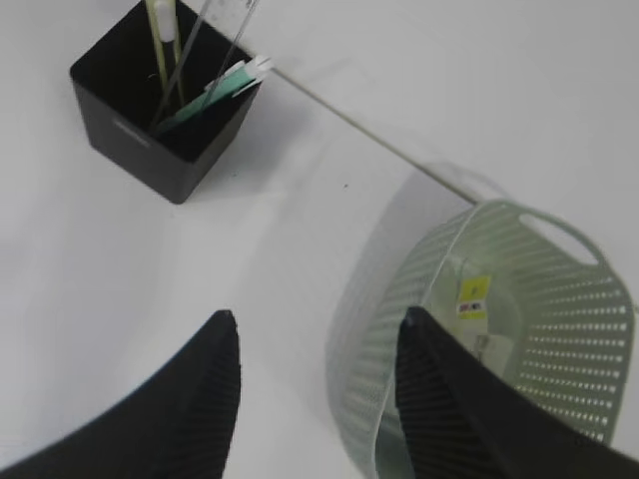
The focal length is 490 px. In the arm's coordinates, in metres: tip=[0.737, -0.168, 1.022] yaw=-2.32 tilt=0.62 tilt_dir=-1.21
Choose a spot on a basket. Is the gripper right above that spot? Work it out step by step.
Basket: at (542, 311)
Going straight down, the gripper lands at: (209, 296)
Gap right in the image: about 0.262 m
Gap up in the image: about -0.016 m
Image right, in the arm's axes = (cos(yaw), sin(yaw)) = (cos(-2.32), sin(-2.32)) = (-0.681, -0.732)
Image up, in the arm's axes = (-sin(yaw), cos(yaw)) = (0.732, -0.681)
Move = gap right * image right + gap up * image up = 0.262 * (-0.681, -0.732) + (-0.016) * (0.732, -0.681) = (-0.190, -0.181) m
Goal = tip + move = (0.737, -0.168) + (-0.190, -0.181) = (0.547, -0.349) m
Distance to move = sqrt((-0.190)^2 + (-0.181)^2) = 0.262 m
Lined up (within 0.02 m)? 0.262 >= 0.02, so no
